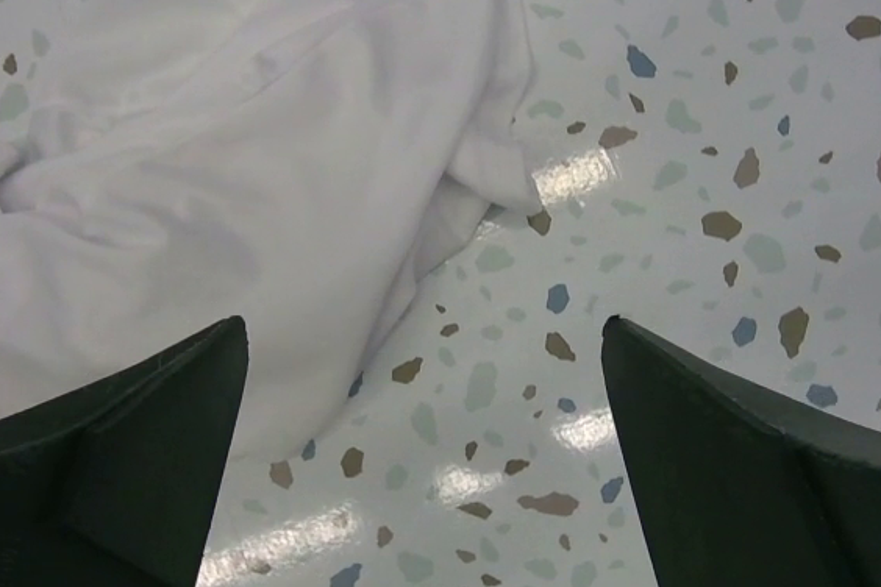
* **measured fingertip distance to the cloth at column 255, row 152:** 20.3 centimeters
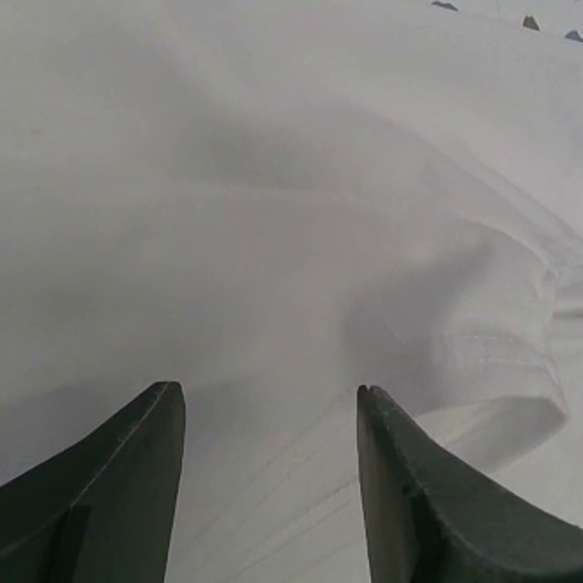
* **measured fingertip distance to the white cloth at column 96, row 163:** 7.7 centimeters
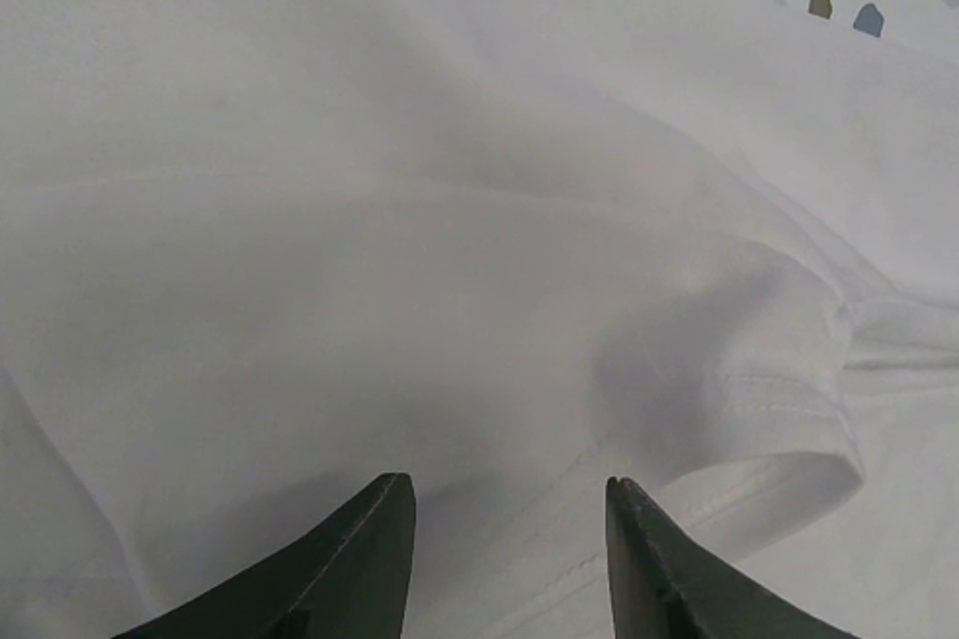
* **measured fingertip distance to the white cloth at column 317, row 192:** 7.5 centimeters
